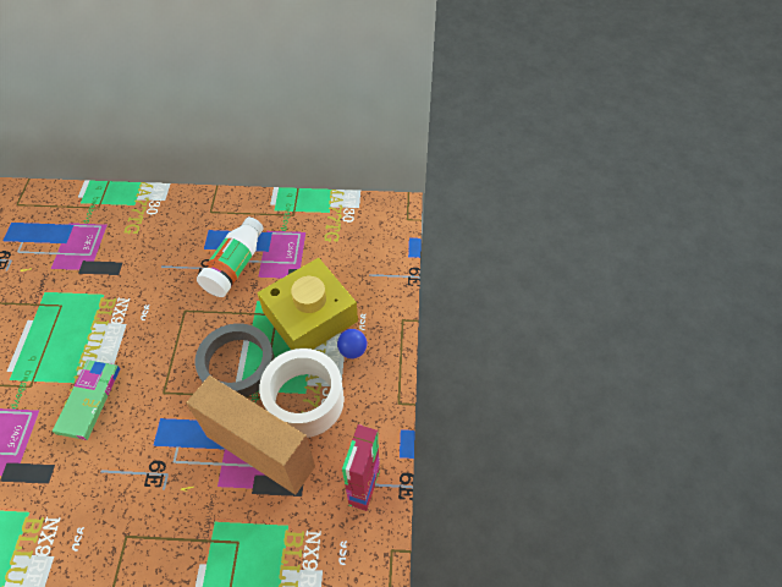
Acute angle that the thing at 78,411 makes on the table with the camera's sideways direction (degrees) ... 79
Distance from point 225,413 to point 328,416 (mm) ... 131
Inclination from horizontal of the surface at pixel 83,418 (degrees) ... 1
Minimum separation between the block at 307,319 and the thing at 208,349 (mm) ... 20
